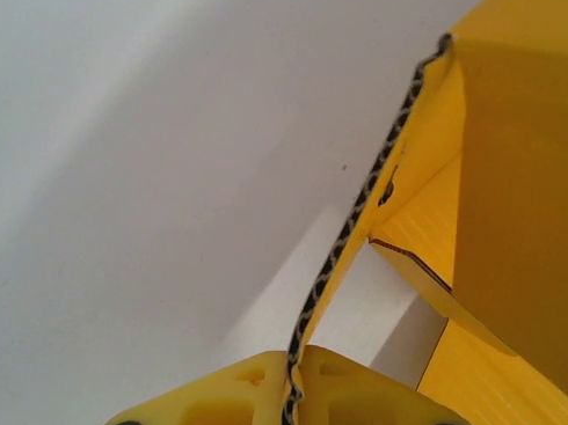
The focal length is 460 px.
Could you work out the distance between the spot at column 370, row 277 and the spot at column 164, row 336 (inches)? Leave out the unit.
3.3

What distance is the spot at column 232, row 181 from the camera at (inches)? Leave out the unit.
7.2

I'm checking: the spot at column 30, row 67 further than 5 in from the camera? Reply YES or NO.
YES

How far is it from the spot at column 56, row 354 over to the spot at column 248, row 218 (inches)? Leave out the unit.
3.7

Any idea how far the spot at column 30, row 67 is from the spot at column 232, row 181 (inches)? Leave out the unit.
4.0

